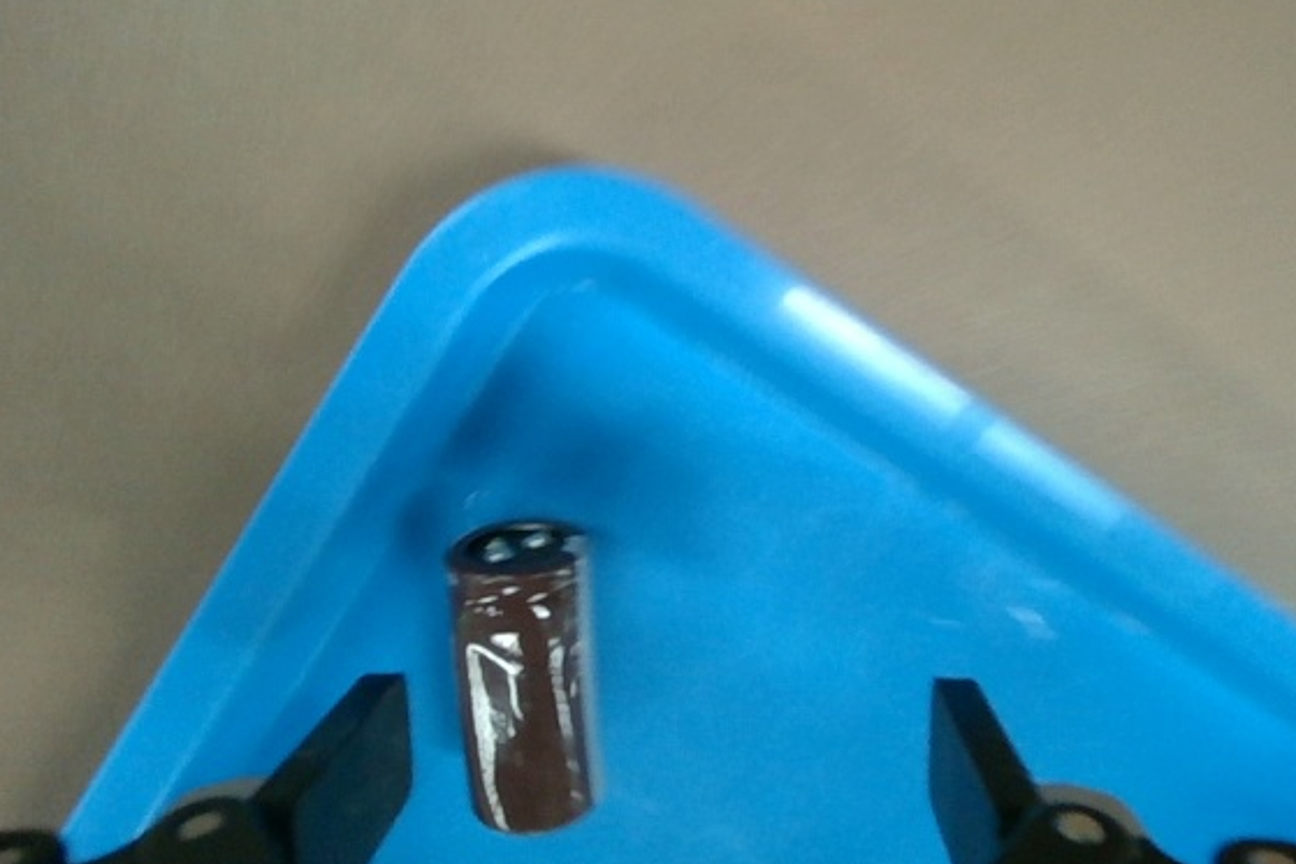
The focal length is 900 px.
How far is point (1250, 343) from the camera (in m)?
0.221
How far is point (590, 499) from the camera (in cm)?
20.0
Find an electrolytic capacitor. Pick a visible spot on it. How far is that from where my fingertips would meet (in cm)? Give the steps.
Where the fingertips would meet: at (669, 729), depth ≈ 16.4 cm
Electrolytic capacitor: at (527, 679), depth ≈ 16.6 cm
Ahead = object depth - fingertip depth = 16.6 - 16.4 = 0.2 cm
Right of the fingertips ≈ -2.6 cm
Down from the fingertips ≈ -0.8 cm
Straight-line distance = sqrt(ahead^2 + right^2 + down^2) = sqrt(0.2^2 + (-2.6)^2 + (-0.8)^2) = 2.7 cm
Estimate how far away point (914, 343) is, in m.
0.208
